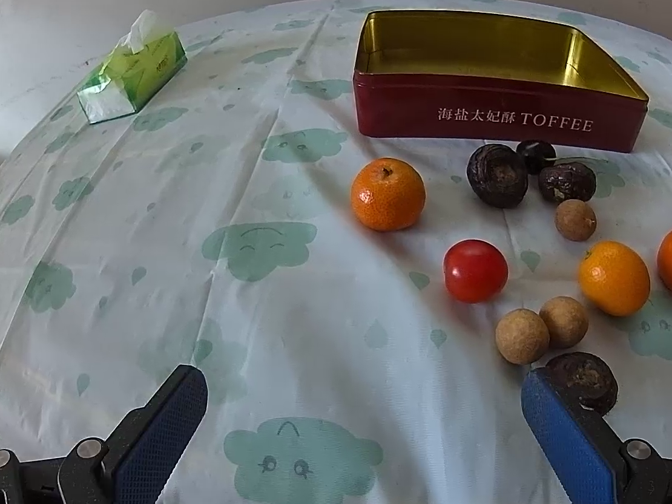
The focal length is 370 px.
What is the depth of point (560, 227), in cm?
19.1
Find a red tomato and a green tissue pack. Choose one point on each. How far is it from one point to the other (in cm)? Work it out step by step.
Red tomato: pixel (474, 266), depth ≈ 16.3 cm
Green tissue pack: pixel (148, 55), depth ≈ 35.0 cm
Gap in the image plane ≈ 40.4 cm
Depth gap = 35.0 − 16.3 = 18.7 cm
Straight-line distance = √(gap in the image plane² + depth gap²) = √(40.4² + 18.7²) = 44.5 cm
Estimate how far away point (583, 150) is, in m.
0.245
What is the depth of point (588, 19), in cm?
46.3
